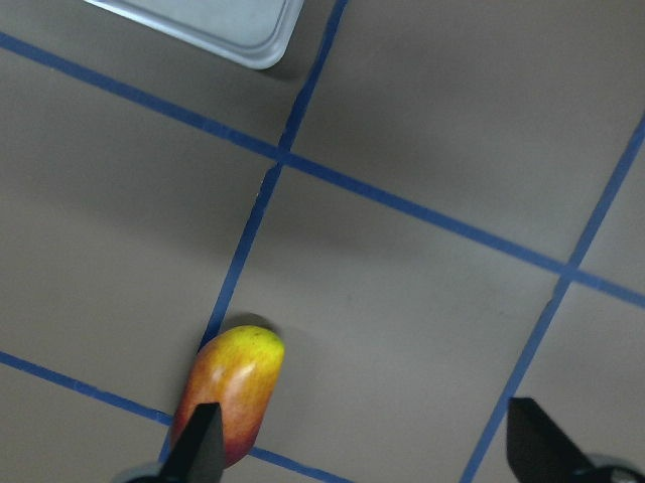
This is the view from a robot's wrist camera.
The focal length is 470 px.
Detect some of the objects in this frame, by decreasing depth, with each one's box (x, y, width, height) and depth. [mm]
- red and yellow mango: [170, 325, 114, 142], 329 mm
- white plastic tray: [86, 0, 217, 69], 309 mm

